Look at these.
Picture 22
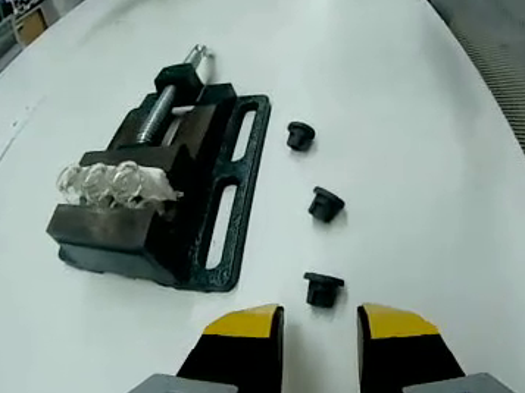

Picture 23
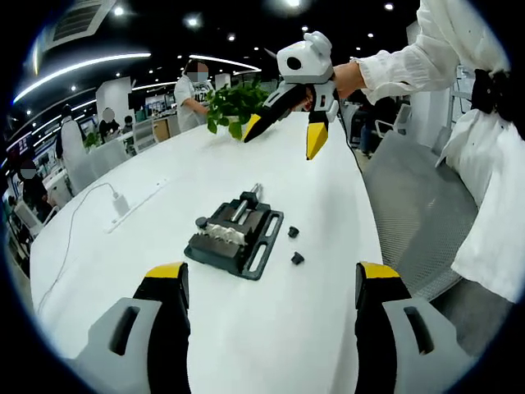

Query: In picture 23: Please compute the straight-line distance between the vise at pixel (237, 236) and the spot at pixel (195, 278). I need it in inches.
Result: 3.7 inches.
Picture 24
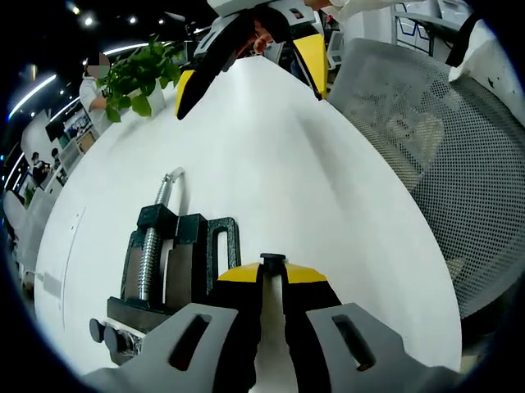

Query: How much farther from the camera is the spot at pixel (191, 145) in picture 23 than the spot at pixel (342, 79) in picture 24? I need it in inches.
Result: 23.3 inches.
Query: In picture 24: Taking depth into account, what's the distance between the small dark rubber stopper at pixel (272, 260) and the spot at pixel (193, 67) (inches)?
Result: 7.3 inches.
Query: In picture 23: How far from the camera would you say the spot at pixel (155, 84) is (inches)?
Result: 166.3 inches.
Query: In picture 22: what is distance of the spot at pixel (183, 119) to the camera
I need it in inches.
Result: 8.3 inches.
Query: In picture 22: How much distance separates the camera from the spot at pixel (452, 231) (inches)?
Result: 5.7 inches.
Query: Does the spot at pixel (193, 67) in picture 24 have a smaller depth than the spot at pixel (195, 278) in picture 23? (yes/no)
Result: Yes.
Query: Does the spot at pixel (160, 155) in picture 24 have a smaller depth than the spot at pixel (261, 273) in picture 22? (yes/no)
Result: No.
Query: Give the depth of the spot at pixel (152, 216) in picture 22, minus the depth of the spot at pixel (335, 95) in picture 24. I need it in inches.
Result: -6.2 inches.
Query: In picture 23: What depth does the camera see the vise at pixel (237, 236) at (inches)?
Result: 9.4 inches.
